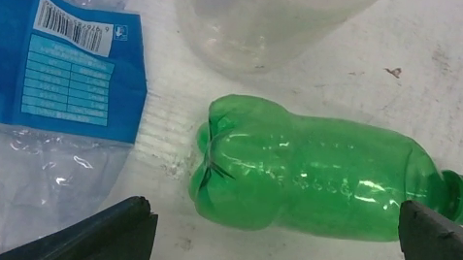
**Question:** Say left or right: where is the gripper relative to the green bottle @ [315, 178] in the picture?
**Answer:** left

**Question:** Will moving the gripper forward by 60mm undershoot the green bottle @ [315, 178] at the fingertips?
**Answer:** nope

**Question:** From the camera's view, does the crushed blue-labelled bottle @ [15, 67] sit to the right or to the left of the green bottle @ [315, 178]?
**Answer:** left

**Question:** Toward the green bottle @ [315, 178] in the image: is the crushed blue-labelled bottle @ [15, 67] moved up or down?
**Answer:** down

